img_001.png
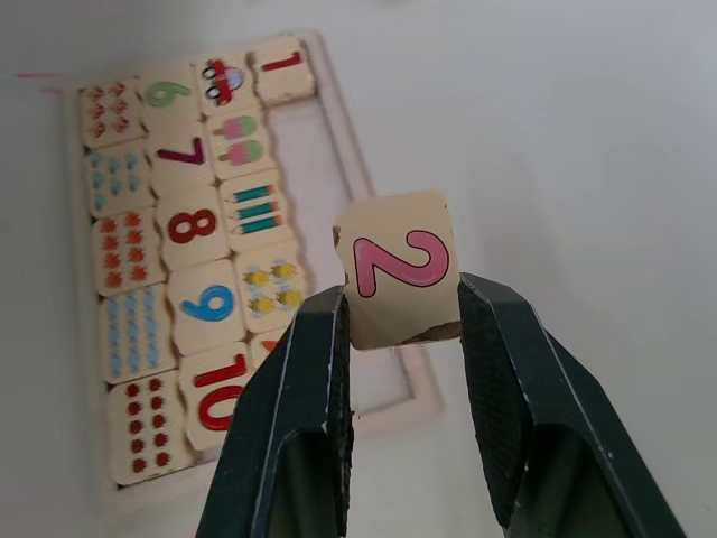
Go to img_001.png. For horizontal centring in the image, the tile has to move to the right.
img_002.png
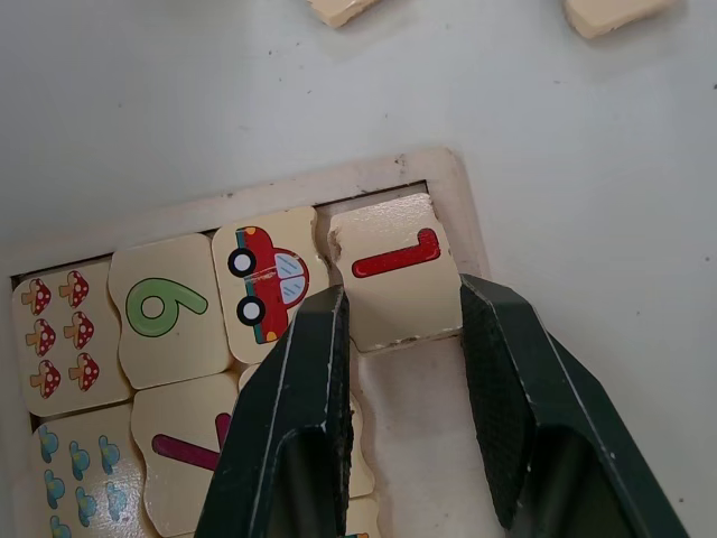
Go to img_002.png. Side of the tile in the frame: left.
